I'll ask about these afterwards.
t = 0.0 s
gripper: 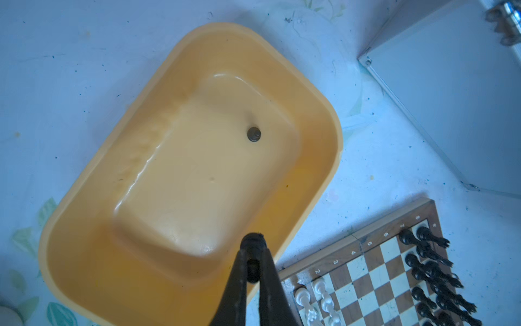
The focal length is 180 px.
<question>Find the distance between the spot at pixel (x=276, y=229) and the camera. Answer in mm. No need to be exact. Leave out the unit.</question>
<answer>184</answer>
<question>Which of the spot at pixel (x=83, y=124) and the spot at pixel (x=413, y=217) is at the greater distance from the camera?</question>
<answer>spot at pixel (x=413, y=217)</answer>
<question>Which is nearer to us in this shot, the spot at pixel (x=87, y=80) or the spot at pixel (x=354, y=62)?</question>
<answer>spot at pixel (x=87, y=80)</answer>
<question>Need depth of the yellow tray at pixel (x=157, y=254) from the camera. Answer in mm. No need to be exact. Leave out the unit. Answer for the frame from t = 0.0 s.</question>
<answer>205</answer>
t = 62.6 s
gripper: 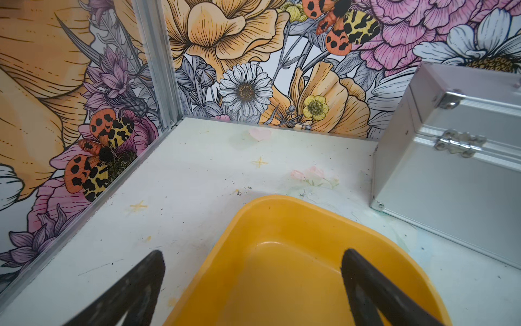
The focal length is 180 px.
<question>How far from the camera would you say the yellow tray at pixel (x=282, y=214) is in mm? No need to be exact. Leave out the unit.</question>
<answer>196</answer>
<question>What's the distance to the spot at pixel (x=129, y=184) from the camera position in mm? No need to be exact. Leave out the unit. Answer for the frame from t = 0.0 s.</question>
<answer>192</answer>
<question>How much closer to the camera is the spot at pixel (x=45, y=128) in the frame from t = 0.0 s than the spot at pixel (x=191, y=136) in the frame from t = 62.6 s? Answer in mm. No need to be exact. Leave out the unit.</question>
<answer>203</answer>
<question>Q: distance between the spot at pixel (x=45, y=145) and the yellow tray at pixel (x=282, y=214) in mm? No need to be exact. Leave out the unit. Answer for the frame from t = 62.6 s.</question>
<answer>307</answer>
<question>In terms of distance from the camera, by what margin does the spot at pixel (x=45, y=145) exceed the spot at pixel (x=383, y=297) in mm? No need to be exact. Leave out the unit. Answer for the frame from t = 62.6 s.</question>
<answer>166</answer>
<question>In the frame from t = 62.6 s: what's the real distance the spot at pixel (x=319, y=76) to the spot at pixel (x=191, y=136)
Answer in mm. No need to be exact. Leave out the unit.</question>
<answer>297</answer>
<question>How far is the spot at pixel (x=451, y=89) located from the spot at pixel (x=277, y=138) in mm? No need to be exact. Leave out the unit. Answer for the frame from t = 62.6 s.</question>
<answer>266</answer>
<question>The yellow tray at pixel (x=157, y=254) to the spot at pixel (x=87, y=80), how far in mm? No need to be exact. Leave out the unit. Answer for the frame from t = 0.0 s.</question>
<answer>187</answer>
